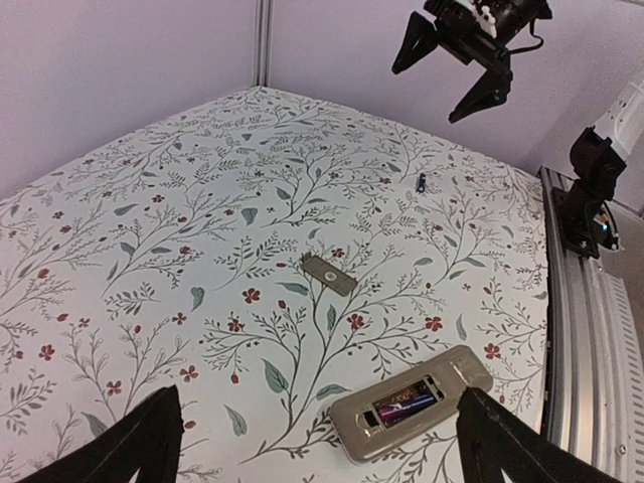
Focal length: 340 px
Of the spot at 163,294 and the spot at 185,207, the one with the larger depth is the spot at 185,207.
The camera is separated from the spot at 155,232 by 0.351 m.
From the viewpoint of this photo, the spot at 512,145 is 0.653 m away.
The photo places the spot at 55,366 at a depth of 0.213 m.
The spot at 383,22 sits deeper in the scene than the spot at 441,238, by 0.242 m.
